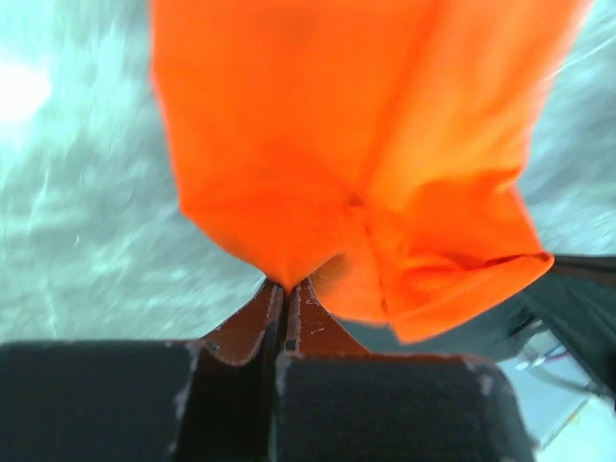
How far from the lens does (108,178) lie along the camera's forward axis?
15.9 cm

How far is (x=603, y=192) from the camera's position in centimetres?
32.2

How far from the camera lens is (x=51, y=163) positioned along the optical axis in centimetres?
14.7

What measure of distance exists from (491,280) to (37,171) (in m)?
0.211

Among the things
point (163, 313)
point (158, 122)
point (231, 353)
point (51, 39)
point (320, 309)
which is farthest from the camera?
point (163, 313)

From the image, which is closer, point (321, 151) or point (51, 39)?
point (51, 39)

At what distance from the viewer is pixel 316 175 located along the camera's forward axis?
0.194 meters

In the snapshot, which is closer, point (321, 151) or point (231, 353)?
point (231, 353)

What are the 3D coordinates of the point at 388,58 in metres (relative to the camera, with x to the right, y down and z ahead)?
(0.039, -0.083, 0.178)

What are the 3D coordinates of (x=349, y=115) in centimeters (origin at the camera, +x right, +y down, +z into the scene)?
(2.1, -5.8, 18.6)

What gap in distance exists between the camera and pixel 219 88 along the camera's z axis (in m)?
0.156

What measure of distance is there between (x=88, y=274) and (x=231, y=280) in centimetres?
7.2

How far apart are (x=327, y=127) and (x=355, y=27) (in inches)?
1.78

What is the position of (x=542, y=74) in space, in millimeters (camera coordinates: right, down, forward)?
(134, -90, 211)

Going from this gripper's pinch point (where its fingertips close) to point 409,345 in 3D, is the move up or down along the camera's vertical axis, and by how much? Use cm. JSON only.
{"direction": "down", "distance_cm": 7.9}

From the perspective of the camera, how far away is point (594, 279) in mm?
173

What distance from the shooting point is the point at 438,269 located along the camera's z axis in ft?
0.669

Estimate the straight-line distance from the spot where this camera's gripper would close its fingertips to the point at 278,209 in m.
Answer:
0.044

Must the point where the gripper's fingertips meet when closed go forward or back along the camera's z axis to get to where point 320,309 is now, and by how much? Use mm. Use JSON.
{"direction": "back", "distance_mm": 47}

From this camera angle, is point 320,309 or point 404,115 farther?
point 404,115

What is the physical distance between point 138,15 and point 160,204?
77 millimetres

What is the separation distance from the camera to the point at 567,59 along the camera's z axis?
22.2 centimetres

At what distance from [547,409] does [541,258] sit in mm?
615

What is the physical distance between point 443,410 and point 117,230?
0.174 m

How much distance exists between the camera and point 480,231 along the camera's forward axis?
0.204 metres

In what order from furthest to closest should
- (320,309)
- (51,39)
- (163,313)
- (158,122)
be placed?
1. (163,313)
2. (158,122)
3. (51,39)
4. (320,309)

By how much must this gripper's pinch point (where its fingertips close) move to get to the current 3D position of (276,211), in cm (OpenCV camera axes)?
(-0.8, -2.8, 3.0)
